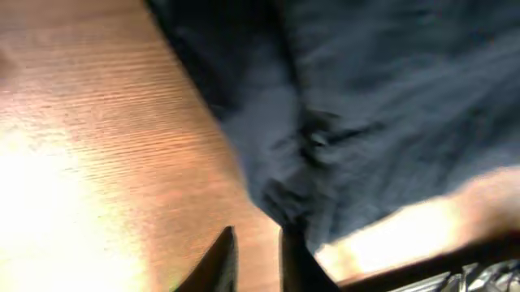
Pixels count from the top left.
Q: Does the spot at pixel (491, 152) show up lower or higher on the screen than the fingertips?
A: higher
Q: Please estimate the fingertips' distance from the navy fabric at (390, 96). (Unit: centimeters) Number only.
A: 13
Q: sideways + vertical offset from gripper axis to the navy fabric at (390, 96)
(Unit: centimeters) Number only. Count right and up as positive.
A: [8, 3]
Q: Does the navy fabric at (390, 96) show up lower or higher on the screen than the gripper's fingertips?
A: higher
